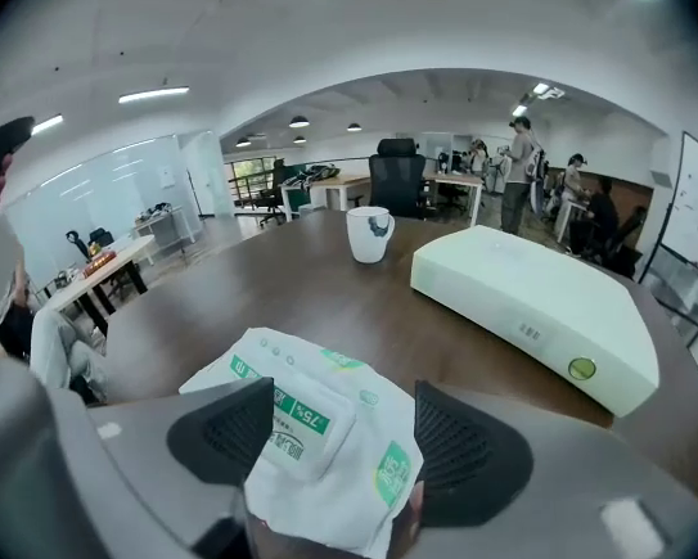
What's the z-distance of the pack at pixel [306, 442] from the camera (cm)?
10.2 cm.

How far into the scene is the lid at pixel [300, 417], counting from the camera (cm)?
11.6 cm.

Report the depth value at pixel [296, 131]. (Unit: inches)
178.9 in.

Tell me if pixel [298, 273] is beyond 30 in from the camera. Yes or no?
No.

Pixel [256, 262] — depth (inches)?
16.3 in.

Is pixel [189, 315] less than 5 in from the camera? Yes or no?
No.

